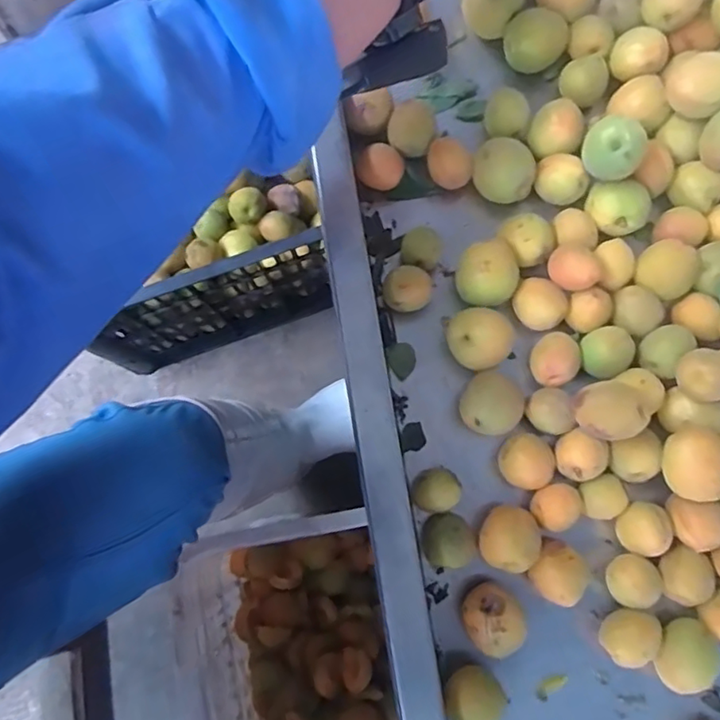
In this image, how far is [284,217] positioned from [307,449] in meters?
0.29

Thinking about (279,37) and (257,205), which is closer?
(279,37)

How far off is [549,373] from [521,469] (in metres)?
0.07

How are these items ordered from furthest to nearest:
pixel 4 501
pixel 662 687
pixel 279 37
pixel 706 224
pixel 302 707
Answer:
pixel 302 707, pixel 706 224, pixel 662 687, pixel 4 501, pixel 279 37

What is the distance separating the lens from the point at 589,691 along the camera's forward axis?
394 mm

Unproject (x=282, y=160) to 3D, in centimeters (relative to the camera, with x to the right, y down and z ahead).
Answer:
(-4.3, -11.0, 32.9)

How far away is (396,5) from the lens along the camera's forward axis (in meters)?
0.35

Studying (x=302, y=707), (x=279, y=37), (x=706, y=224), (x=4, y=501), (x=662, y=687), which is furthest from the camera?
(x=302, y=707)

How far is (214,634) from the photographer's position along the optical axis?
59.6cm

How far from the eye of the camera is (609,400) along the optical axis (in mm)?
379

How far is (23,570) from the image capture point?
1.127ft

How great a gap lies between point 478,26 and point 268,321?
19.20 inches

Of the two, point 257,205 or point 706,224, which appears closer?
point 706,224

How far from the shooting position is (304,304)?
848 mm

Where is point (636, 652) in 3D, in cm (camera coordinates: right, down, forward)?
(17.5, 18.5, 37.7)

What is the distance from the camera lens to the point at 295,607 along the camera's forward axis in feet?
2.19

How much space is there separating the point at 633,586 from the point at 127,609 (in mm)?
659

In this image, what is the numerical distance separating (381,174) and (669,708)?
416 millimetres

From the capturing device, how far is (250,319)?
85.4 centimetres

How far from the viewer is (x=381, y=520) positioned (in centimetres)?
37.8

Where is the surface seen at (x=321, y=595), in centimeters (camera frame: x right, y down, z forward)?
(-4.5, 27.3, 69.2)

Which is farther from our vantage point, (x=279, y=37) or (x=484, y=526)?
(x=484, y=526)

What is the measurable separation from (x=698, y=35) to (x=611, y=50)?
0.06m
